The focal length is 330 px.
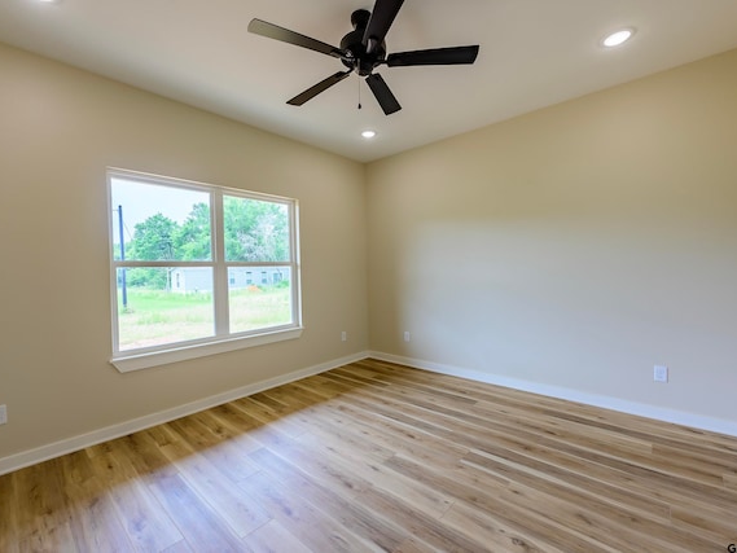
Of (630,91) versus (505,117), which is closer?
(630,91)

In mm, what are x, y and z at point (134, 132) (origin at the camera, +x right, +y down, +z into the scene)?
(-1873, -1148, 2600)

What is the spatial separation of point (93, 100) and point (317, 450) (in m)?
3.03

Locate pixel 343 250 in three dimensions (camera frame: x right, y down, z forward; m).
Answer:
(-0.33, -0.34, 4.39)

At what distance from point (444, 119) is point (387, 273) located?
1977 millimetres

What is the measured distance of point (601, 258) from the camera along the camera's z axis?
9.61ft

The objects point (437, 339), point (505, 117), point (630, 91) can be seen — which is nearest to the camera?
point (630, 91)

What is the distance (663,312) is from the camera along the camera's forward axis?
8.78 feet

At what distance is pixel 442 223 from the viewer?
12.9 ft

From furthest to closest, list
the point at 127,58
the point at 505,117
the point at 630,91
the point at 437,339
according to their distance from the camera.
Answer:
the point at 437,339
the point at 505,117
the point at 630,91
the point at 127,58

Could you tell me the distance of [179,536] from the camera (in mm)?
1562

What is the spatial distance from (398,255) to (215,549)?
135 inches

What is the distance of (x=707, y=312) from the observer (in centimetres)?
252

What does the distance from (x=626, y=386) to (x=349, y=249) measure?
320cm

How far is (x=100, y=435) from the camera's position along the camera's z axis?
7.96 feet

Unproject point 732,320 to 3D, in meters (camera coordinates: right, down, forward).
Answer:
(2.63, 0.32, 2.44)

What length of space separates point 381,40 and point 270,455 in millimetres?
2613

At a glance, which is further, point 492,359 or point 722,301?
point 492,359

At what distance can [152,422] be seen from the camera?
2.68 metres

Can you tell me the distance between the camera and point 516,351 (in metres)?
3.41

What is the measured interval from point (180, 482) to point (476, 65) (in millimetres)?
3423

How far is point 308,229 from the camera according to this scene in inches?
156
